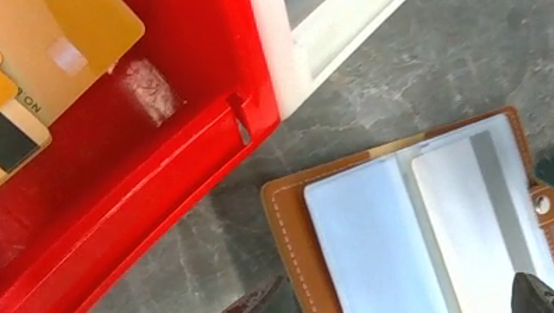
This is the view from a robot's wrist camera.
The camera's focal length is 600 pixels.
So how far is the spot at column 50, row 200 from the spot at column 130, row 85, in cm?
~4.8 cm
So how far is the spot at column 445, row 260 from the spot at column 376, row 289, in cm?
~4.8 cm
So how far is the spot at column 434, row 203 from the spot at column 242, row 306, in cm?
~15.6 cm
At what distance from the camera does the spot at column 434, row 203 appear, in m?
Estimated at 0.259 m.
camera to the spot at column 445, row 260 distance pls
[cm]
The camera is 25.7 cm from the spot at column 445, row 260.
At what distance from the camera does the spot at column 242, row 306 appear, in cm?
Its depth is about 12.3 cm.
